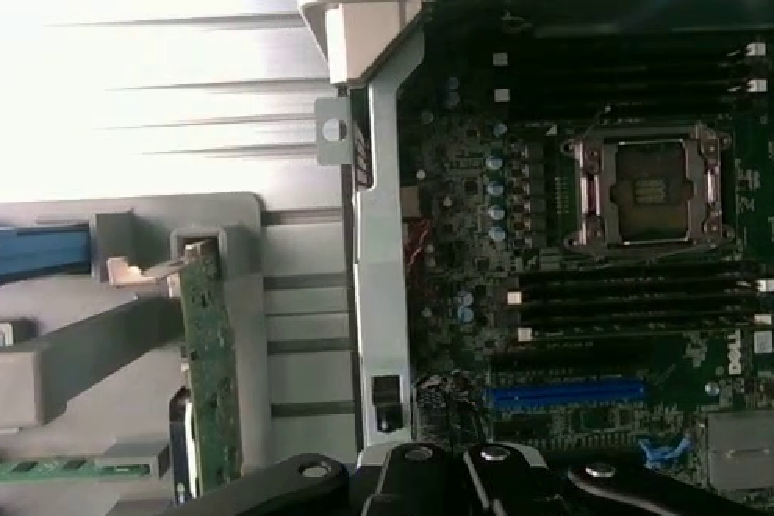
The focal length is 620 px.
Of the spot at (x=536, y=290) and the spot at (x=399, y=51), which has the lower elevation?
spot at (x=536, y=290)
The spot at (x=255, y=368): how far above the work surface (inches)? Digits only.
0.0
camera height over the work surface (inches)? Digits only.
14.8
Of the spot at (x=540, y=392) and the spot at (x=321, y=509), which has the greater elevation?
spot at (x=321, y=509)
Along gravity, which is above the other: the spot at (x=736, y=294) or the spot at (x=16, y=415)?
spot at (x=16, y=415)
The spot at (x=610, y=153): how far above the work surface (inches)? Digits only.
0.8
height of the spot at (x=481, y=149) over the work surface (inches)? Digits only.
0.6
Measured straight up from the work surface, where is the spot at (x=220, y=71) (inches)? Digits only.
0.0
